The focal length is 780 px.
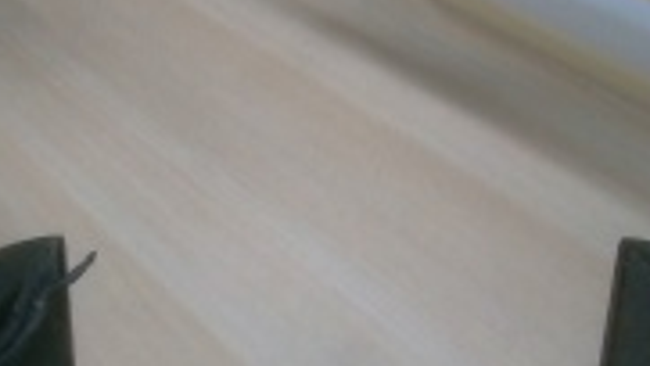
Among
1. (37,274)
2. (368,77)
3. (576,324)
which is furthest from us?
(368,77)

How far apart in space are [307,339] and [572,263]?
6.7 centimetres

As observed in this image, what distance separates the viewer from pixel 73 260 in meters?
0.214

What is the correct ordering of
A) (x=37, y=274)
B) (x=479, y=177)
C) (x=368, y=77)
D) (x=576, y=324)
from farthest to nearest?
(x=368, y=77), (x=479, y=177), (x=576, y=324), (x=37, y=274)

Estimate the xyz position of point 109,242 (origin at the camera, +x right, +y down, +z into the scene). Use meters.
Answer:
(-0.061, 0.017, 0.216)

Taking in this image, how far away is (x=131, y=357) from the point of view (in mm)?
191

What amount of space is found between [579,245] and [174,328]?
10.4cm

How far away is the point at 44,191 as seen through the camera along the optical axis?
9.13 inches

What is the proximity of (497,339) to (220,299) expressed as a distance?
0.226 feet

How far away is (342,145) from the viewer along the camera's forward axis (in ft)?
0.752

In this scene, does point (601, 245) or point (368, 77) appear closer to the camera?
point (601, 245)

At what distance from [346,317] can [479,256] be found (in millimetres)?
37

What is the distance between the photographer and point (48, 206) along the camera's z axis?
22.8 centimetres

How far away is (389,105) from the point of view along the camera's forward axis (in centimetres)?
23.8

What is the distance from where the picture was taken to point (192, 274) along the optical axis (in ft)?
0.672

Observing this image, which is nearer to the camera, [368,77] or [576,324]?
[576,324]

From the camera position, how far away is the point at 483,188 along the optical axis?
0.699 feet

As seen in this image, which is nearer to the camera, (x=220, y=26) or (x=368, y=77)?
(x=368, y=77)

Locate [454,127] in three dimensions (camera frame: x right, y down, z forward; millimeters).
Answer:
(36, -16, 229)

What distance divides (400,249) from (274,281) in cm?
3.3

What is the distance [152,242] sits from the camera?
214mm

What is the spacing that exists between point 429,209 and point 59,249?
0.437 feet

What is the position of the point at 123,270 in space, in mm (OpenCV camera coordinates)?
(-55, 24, 209)
